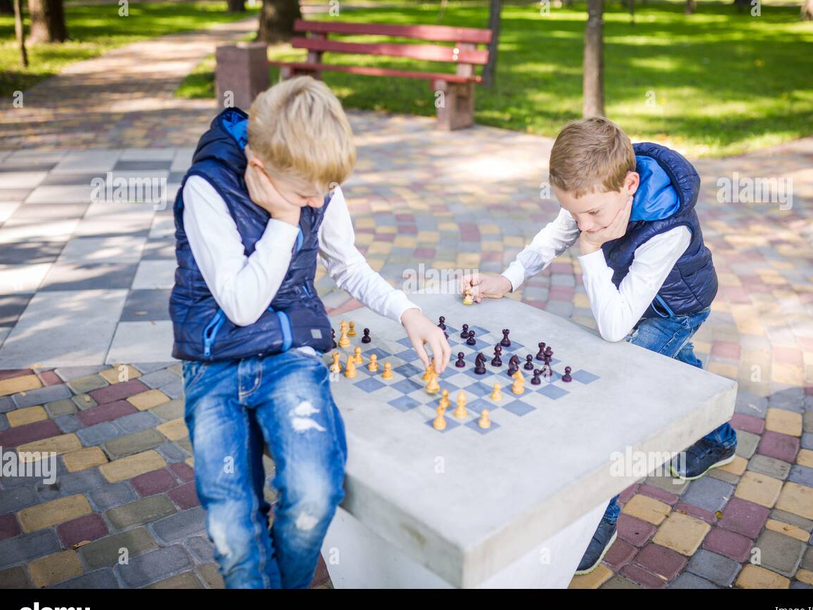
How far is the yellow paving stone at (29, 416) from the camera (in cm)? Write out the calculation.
Endpoints: (7, 420), (46, 412)
Actual size ≈ 18.4 cm
Apparent size = sqrt((46 - 7)^2 + (420 - 412)^2) = 40 px
Focal length ≈ 740 px
Distance = focal length * actual size / apparent size = 740 * 18.4 / 40 = 340.4 cm
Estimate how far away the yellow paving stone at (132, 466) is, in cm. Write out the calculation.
Endpoints: (103, 475), (162, 457)
Actual size ≈ 26.1 cm
Apparent size = sqrt((162 - 103)^2 + (475 - 457)^2) = 62 px
Distance = focal length * actual size / apparent size = 740 * 26.1 / 62 = 311.5 cm
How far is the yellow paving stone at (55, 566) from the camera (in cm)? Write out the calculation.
Endpoints: (30, 577), (81, 560)
Actual size ≈ 18.3 cm
Apparent size = sqrt((81 - 30)^2 + (577 - 560)^2) = 54 px
Distance = focal length * actual size / apparent size = 740 * 18.3 / 54 = 250.8 cm
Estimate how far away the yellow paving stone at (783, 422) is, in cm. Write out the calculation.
Endpoints: (765, 418), (802, 426)
Actual size ≈ 18.3 cm
Apparent size = sqrt((802 - 765)^2 + (426 - 418)^2) = 38 px
Distance = focal length * actual size / apparent size = 740 * 18.3 / 38 = 356.4 cm
